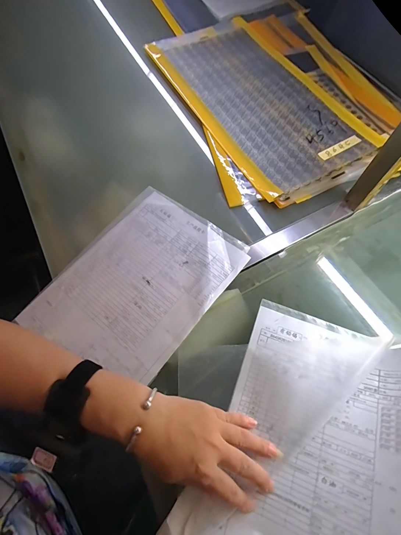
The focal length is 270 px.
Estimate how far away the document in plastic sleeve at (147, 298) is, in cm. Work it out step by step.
Edge pixels: (193, 212), (78, 356)
Physical span ~ 28.2 cm
Span in pixels = sqrt((193 - 78)**2 + (356 - 212)**2) = 184 px
Distance from the camera = focal length * physical span / span in pixels = 270 * 28.2 / 184 = 41.4 cm
